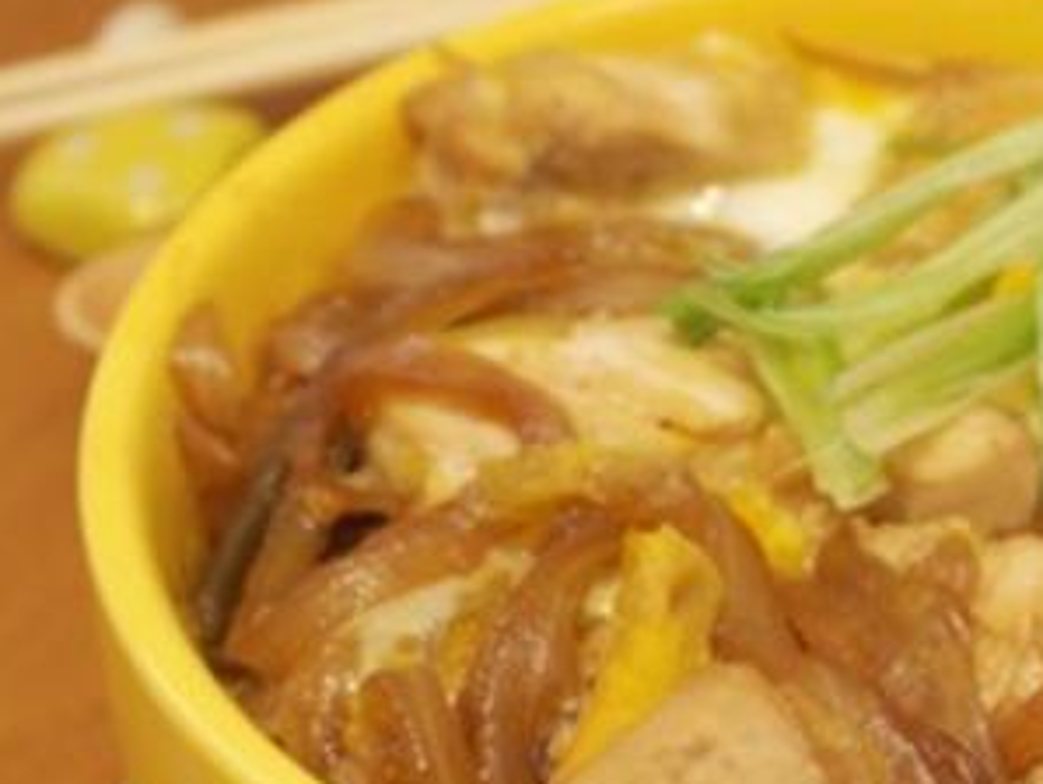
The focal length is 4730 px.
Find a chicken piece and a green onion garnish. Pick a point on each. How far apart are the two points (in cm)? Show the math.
Chicken piece: pixel (610, 120), depth ~ 48.4 cm
Green onion garnish: pixel (974, 288), depth ~ 46.6 cm
Difference in the image plane ~ 4.2 cm
Depth difference = 48.4 - 46.6 = 1.8 cm
Distance = sqrt(difference in the image plane**2 + depth difference**2) = sqrt(4.2**2 + 1.8**2) = 4.6 cm
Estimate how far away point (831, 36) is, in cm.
51.6
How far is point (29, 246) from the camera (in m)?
0.57
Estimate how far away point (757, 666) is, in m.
0.43
